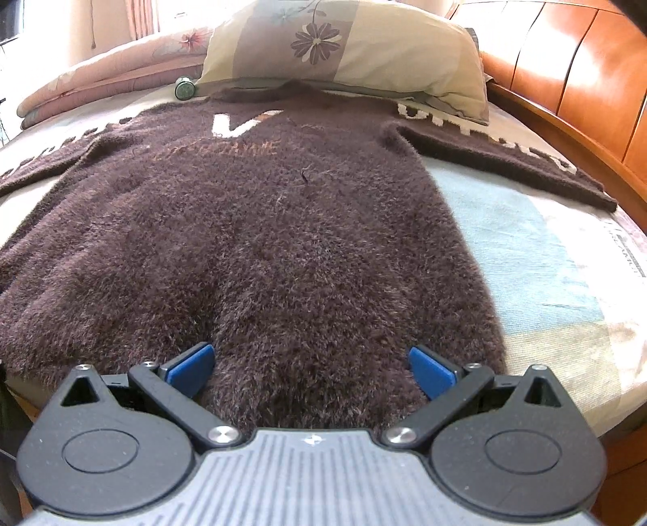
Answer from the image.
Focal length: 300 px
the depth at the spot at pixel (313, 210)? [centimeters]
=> 22.1 centimeters
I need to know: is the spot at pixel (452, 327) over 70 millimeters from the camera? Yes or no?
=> yes
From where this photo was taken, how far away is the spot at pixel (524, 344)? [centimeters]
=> 15.2 centimeters
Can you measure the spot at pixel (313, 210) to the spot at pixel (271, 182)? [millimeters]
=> 55 millimeters
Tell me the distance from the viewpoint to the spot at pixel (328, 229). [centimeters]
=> 20.7 centimeters
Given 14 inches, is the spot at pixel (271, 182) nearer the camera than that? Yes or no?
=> yes
